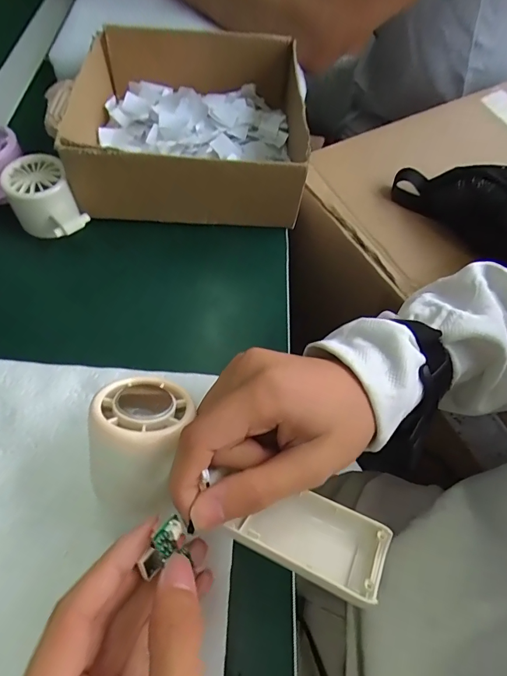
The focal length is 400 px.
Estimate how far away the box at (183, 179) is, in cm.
39.5
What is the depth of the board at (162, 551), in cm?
18.1
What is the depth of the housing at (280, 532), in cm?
20.4
